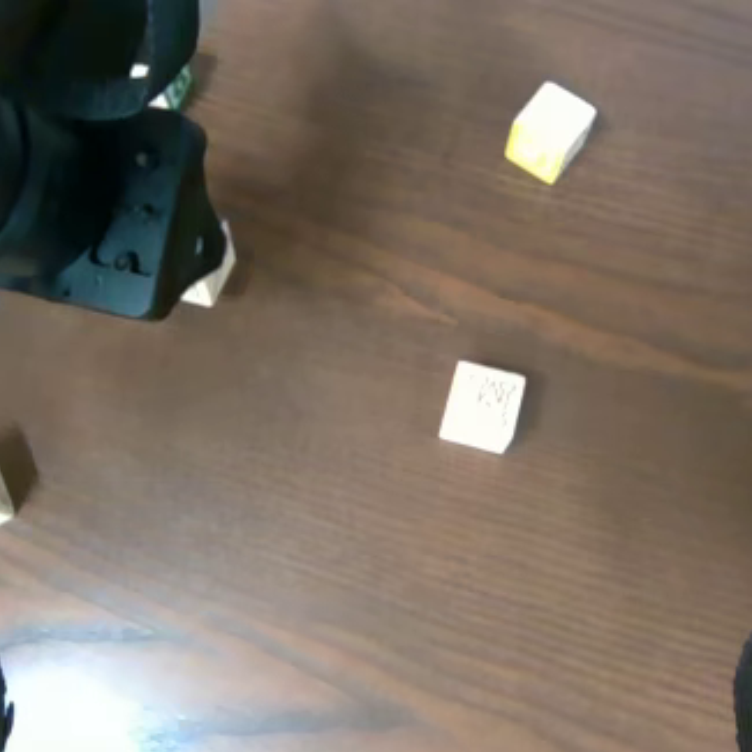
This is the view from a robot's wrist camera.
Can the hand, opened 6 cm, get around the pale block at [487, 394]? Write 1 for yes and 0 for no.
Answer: 1
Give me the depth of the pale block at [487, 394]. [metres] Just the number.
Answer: 0.325
